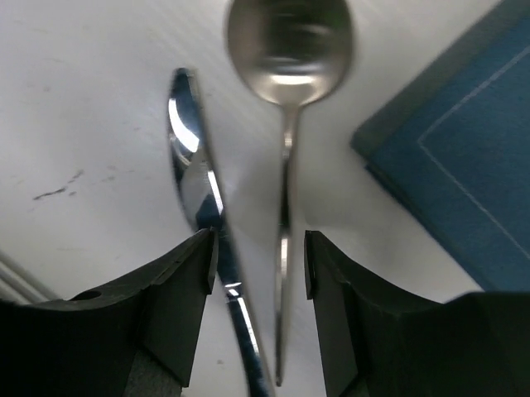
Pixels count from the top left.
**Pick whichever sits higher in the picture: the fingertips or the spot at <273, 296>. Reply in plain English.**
The fingertips are higher in the picture.

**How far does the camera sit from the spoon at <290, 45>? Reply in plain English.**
The camera sees the spoon at <290, 45> at a depth of 11.7 cm.

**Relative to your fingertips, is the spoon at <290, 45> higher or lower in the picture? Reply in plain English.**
In the picture, the spoon at <290, 45> appears higher than the fingertips.

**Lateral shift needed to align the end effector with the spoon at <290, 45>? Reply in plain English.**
To be in line with the spoon at <290, 45>, the fingertips should slide 1.2 cm to the right.

